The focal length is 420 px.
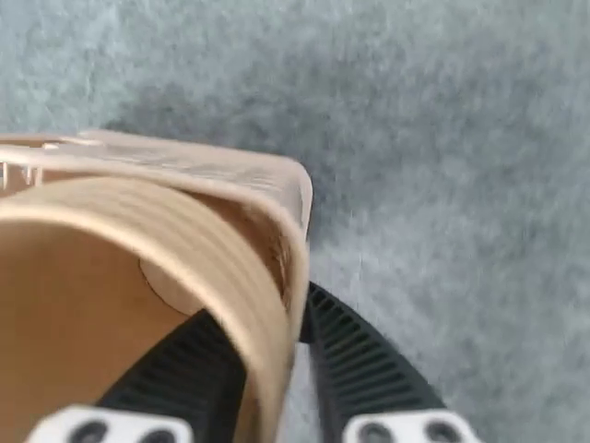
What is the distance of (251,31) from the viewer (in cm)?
24.4

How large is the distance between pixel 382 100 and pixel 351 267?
0.324 feet

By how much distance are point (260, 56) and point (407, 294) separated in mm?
164

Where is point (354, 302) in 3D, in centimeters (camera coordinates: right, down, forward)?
(3.9, 5.1, 24.9)

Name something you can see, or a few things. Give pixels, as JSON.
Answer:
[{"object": "paper cup", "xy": [91, 277]}]

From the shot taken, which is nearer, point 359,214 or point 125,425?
point 125,425

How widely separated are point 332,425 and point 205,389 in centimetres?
2.6

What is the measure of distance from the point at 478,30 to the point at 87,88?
0.228 m

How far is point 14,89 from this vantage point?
0.251 m

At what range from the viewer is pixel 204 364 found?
0.300 ft

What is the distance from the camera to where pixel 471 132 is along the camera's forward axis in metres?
0.239

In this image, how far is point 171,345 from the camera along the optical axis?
96mm

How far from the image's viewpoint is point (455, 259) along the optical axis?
24.4 centimetres

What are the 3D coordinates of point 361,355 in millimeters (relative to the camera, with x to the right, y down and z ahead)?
(16, 31, 93)

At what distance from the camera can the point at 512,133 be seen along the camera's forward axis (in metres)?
0.237

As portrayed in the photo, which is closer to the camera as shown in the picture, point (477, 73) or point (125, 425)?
point (125, 425)

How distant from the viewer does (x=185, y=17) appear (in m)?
0.244
